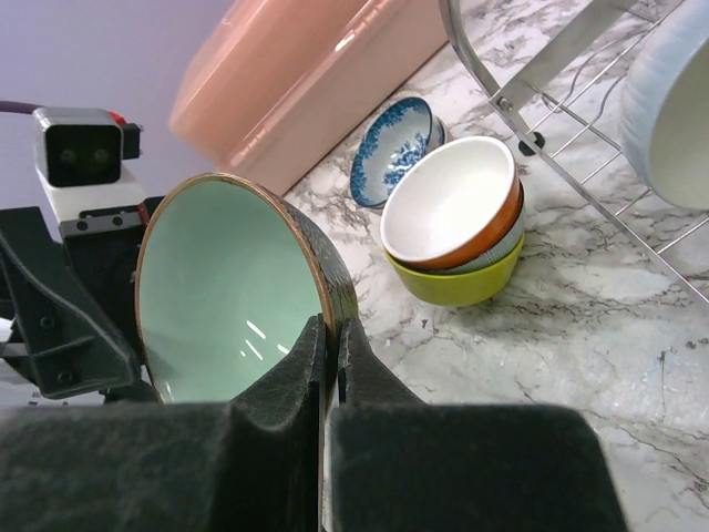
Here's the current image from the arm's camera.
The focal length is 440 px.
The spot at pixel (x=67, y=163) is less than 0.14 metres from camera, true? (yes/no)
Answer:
No
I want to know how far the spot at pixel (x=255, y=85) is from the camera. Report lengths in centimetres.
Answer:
59 centimetres
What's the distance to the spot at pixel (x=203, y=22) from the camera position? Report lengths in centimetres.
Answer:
76 centimetres
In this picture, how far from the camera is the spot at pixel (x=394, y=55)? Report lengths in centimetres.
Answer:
59 centimetres
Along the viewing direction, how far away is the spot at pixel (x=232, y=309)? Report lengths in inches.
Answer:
8 inches
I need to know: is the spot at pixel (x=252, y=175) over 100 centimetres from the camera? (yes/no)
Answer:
No
